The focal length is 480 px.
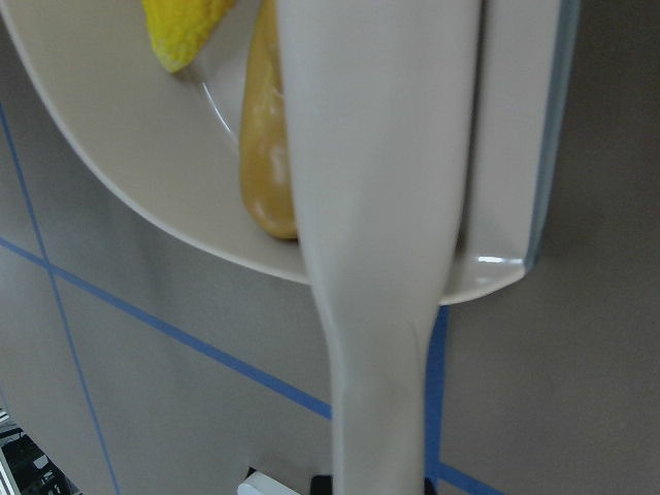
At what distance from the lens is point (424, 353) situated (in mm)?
118

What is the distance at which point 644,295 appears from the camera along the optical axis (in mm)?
140

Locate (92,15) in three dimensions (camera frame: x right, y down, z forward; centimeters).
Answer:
(-8.9, -8.6, 17.7)

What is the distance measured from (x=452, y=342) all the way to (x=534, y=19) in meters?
0.117

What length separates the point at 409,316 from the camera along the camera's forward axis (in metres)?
0.116

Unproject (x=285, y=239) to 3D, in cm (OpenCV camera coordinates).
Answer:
(-1.7, -0.2, 17.6)

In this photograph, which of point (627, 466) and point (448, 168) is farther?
point (627, 466)

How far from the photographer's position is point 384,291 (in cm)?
11.5

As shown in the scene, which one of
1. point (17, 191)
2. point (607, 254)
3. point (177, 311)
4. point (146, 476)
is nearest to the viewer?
point (607, 254)

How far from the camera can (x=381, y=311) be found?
115mm

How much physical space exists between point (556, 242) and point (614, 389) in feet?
0.171

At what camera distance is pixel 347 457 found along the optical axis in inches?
4.36

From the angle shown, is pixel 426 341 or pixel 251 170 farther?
pixel 251 170

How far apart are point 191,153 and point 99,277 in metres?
0.238

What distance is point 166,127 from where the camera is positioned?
0.193 m

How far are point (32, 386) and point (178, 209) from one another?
628 mm

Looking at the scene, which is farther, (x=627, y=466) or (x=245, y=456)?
(x=245, y=456)

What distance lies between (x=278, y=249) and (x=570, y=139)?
0.328ft

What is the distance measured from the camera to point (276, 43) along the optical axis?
14.5 centimetres

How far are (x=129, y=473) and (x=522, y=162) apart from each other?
52.9 centimetres

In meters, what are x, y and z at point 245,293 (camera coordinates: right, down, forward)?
(-0.047, 0.026, 0.265)

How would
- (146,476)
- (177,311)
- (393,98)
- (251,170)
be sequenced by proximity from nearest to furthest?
(393,98) → (251,170) → (177,311) → (146,476)

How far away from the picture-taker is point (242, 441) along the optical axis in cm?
32.5
